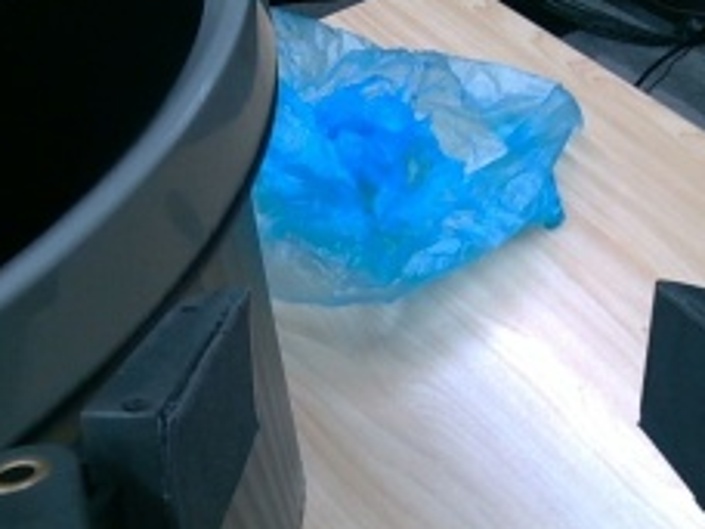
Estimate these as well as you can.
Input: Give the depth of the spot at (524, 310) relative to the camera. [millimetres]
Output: Roughly 425 mm
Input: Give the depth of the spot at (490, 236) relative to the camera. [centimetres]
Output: Roughly 40.1 cm
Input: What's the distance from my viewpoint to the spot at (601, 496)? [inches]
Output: Roughly 13.6 in
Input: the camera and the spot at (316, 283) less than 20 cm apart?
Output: No
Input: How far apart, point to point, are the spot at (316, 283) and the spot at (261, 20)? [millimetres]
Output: Roughly 259 mm
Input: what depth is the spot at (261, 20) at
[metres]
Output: Roughly 0.160 m
